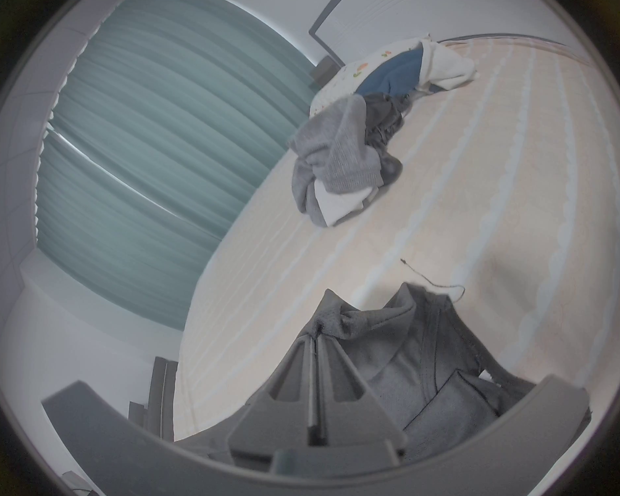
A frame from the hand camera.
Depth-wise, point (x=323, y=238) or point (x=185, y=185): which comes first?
Point (x=323, y=238).
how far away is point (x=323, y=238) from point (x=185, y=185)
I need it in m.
1.402m.
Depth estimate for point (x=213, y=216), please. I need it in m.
1.351m.
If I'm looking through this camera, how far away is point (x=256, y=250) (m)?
0.528m.
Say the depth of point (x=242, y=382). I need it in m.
0.273m.
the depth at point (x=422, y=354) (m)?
0.108m.
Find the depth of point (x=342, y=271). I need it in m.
0.234m.
